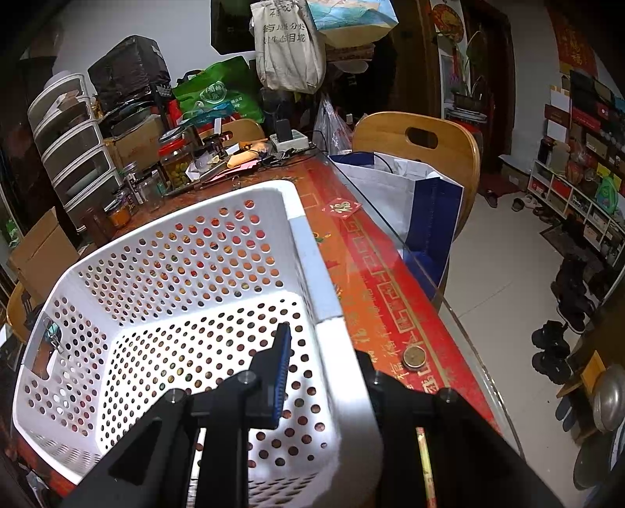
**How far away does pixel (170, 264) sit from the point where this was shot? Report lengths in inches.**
That's 8.2 in.

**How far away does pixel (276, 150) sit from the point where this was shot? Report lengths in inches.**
That's 25.1 in.

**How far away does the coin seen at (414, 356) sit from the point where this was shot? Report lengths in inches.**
That's 7.1 in.

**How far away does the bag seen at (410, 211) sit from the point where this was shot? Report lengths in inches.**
That's 18.3 in.

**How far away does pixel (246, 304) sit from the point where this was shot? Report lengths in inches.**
That's 9.6 in.

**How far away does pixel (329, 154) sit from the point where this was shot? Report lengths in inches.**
That's 29.9 in.

